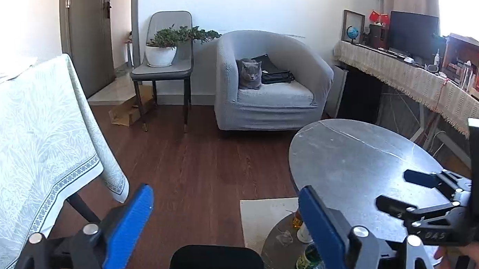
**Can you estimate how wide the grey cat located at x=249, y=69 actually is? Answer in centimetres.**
12.8 centimetres.

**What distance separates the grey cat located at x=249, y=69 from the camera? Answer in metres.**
1.127 metres.

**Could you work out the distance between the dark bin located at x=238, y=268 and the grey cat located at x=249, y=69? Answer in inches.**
37.5 inches.

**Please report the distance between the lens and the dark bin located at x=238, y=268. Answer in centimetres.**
51.2 centimetres.

